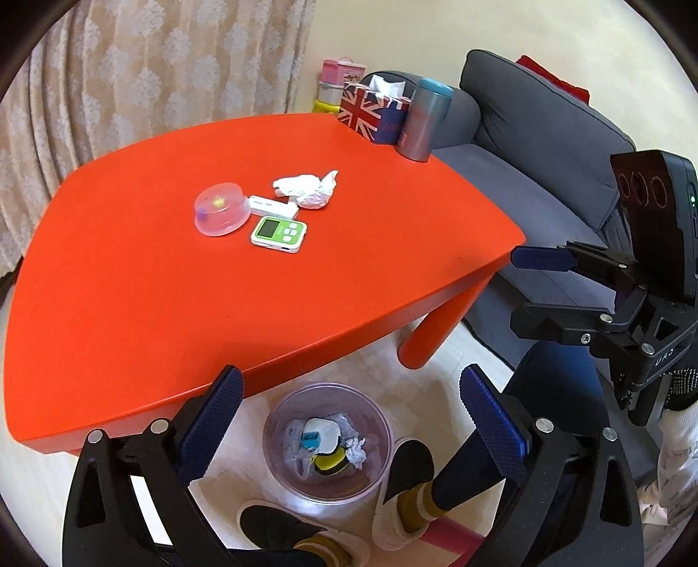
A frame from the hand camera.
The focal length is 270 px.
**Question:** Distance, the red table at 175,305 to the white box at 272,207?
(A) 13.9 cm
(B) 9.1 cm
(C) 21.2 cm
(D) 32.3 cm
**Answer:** (A) 13.9 cm

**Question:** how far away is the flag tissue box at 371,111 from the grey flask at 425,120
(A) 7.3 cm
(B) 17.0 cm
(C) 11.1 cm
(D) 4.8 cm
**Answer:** (C) 11.1 cm

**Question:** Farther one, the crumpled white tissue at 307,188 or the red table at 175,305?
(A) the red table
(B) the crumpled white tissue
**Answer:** (B) the crumpled white tissue

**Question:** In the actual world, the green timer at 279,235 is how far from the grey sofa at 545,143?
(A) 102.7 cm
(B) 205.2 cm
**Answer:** (A) 102.7 cm

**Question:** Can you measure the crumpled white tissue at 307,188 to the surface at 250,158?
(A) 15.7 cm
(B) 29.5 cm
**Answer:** (A) 15.7 cm

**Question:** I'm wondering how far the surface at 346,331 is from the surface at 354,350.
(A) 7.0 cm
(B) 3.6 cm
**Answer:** (B) 3.6 cm

